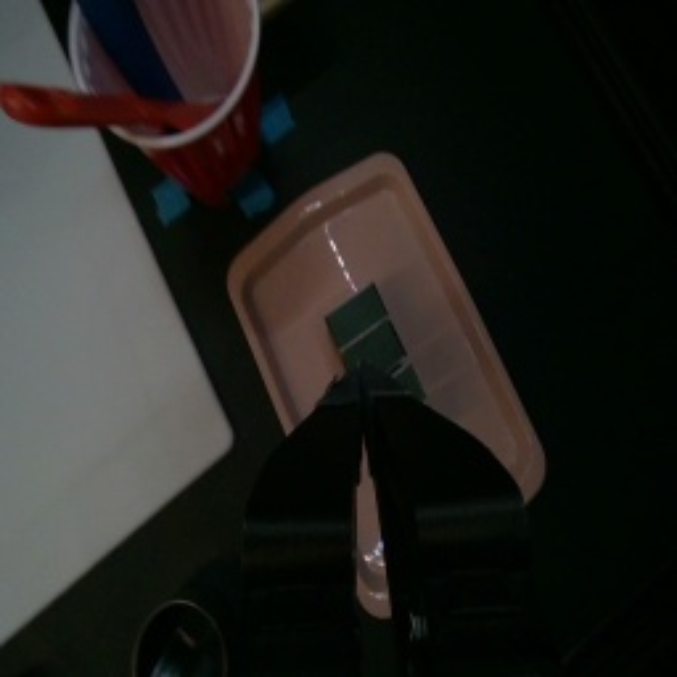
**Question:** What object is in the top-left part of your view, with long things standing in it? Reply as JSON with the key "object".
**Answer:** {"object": "cup"}

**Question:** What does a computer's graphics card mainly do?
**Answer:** It processes and renders images so they can be shown on a display.

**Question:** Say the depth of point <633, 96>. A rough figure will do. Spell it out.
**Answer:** thirty-four centimetres

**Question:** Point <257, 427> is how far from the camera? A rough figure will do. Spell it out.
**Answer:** thirty centimetres

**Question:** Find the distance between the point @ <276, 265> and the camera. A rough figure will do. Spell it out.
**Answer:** thirty-two centimetres

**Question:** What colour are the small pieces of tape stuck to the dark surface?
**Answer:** Blue

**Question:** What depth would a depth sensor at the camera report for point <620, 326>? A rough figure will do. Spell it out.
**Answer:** thirty-two centimetres

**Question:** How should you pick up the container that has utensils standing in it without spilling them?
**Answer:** Grip it gently around its sides and keep it upright as you lift.

